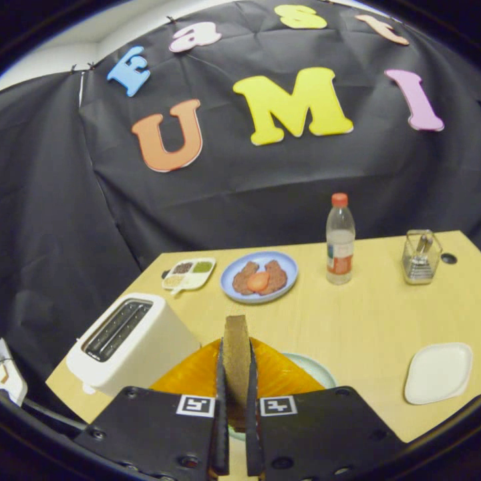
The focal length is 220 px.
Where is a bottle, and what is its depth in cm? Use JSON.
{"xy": [339, 221], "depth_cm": 40.6}
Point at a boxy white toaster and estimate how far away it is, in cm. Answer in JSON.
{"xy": [137, 341], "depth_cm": 24.3}
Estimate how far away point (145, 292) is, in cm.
64.1
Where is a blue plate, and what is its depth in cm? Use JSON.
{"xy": [259, 258], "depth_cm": 64.9}
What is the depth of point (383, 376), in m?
0.22
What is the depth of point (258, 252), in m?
0.66
